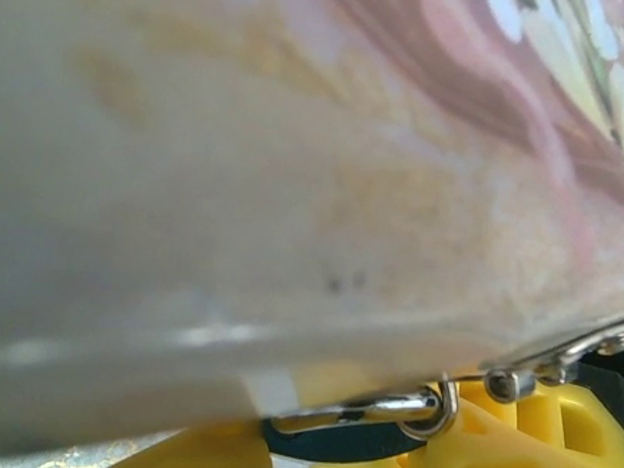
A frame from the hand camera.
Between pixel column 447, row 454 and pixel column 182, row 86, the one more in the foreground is pixel column 182, row 86.
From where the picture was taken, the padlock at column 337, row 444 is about 76 millimeters away.
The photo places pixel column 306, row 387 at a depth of 66 millimeters.
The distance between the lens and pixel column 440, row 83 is 66 millimeters.
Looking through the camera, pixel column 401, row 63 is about 63 millimeters away.
